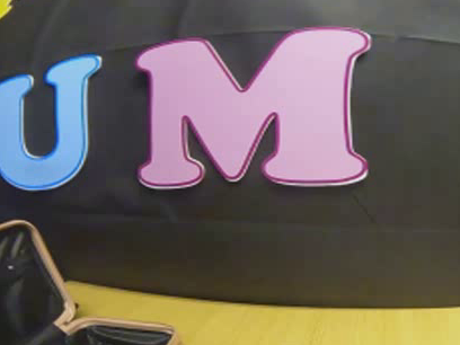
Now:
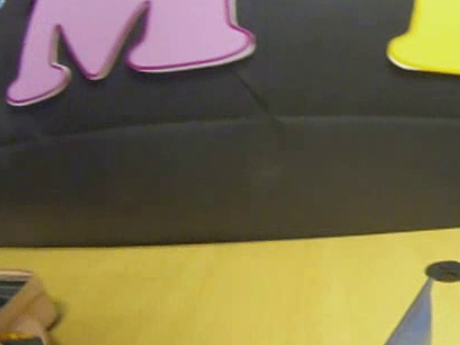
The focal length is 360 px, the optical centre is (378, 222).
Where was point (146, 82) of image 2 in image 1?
[275, 189]
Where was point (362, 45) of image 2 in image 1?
[448, 172]
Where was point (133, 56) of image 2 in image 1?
[267, 167]
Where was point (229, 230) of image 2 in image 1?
[327, 300]
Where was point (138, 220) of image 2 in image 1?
[250, 285]
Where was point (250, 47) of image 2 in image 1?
[365, 173]
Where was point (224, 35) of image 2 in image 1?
[345, 160]
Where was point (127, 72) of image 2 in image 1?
[262, 180]
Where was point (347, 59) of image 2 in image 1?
[435, 184]
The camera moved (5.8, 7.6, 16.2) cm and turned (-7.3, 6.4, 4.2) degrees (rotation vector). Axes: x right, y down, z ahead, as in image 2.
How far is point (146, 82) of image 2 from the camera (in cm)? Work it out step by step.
Match in image 1: (275, 189)
Lens distortion: too large to triangulate
Estimated depth: about 34.5 cm
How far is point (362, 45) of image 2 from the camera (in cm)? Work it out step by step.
Match in image 1: (448, 172)
Lens distortion: too large to triangulate
Estimated depth: about 39.6 cm
